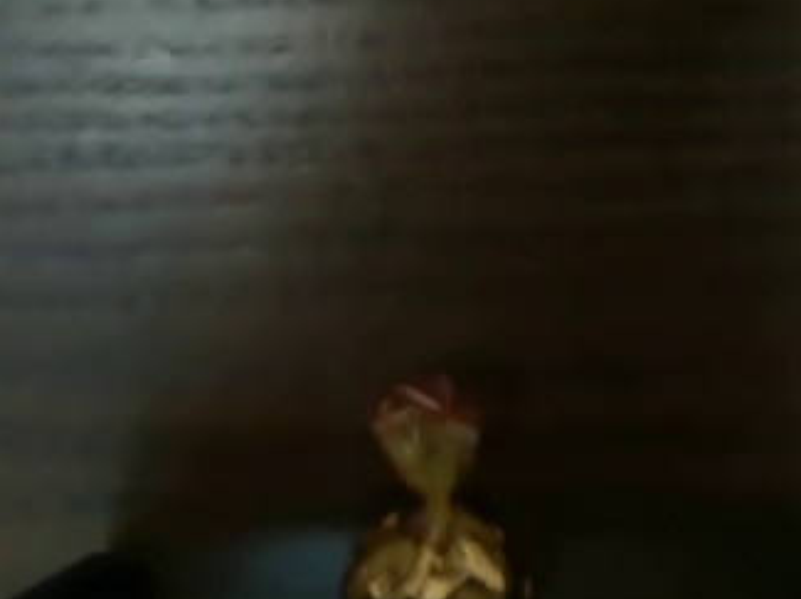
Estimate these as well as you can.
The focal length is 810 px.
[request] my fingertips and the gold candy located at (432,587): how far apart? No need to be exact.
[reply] Distance is 0.02 m.
